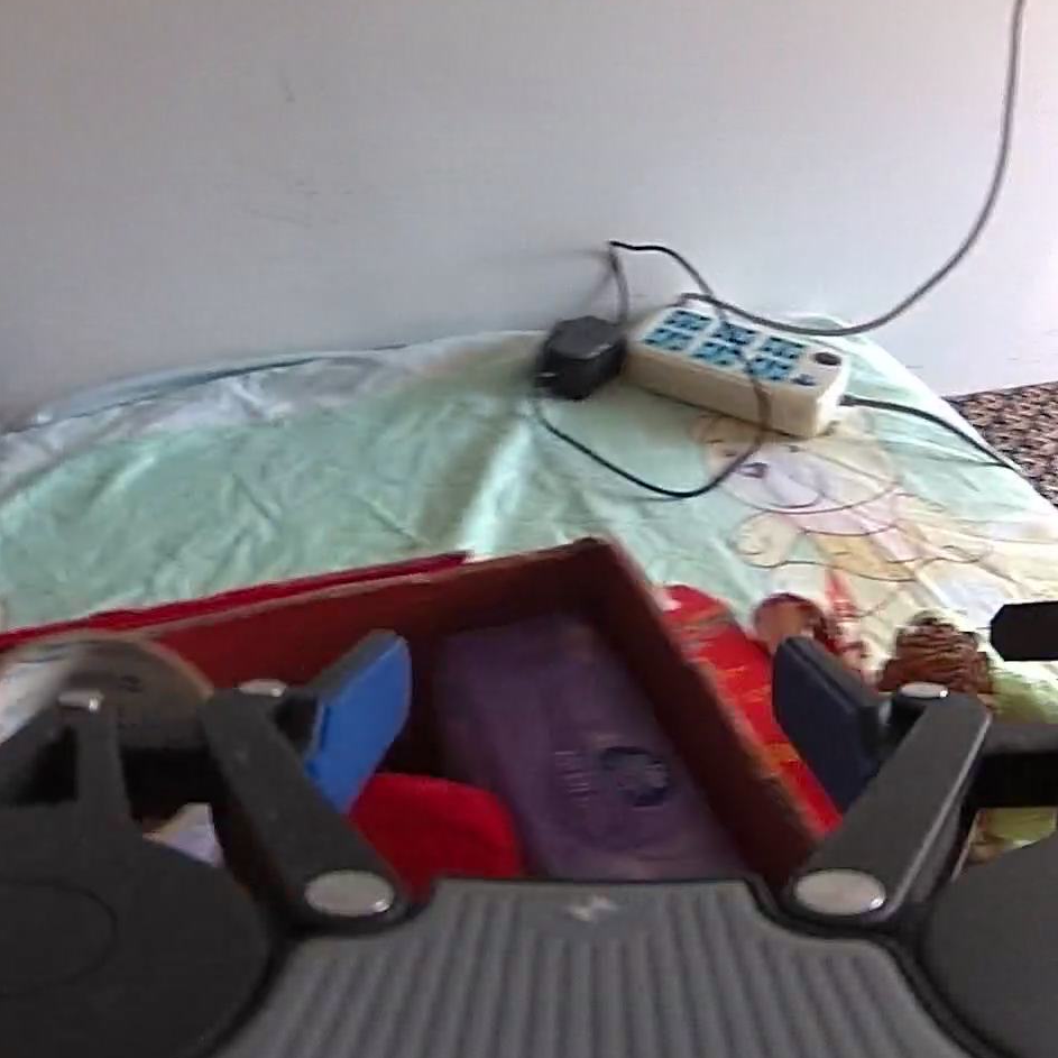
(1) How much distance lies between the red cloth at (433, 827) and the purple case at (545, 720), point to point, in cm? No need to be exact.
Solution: 6 centimeters
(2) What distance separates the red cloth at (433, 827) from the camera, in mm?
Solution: 208 millimeters
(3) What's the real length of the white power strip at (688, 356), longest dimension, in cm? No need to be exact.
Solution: 17 centimeters
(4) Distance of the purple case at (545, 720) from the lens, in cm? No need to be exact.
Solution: 26 centimeters
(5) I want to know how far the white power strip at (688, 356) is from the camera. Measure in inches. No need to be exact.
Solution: 24 inches
